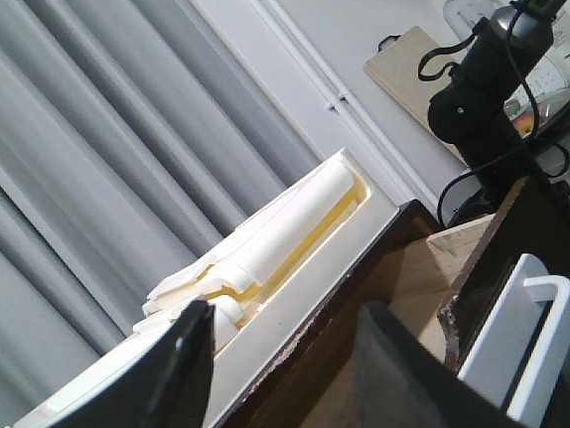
**Question:** Depth-wise, the surface at 297,330 or the white bracket at 523,345: which comes first?
**Answer:** Pretty sure it's the white bracket at 523,345.

**Question:** How do the surface at 65,50 and the surface at 393,84 compare, which is closer to the camera?
**Answer:** Closer: the surface at 65,50

**Question:** How far away does the surface at 400,13 sit from the point where this was shot?
**Answer:** I'd say 1380 mm.

**Question:** What's the z-distance of the surface at 120,226 from the camera?
**Answer:** I'd say 822 mm.

**Question:** how far away is the surface at 377,405 from the camera in this shot
**Answer:** About 95 mm.

**Question:** How far does the camera sit from the surface at 461,260?
**Answer:** Looks like 398 mm.

**Question:** How much is the distance from the white bracket at 523,345 to the surface at 297,330?
**Answer:** I get 138 mm.

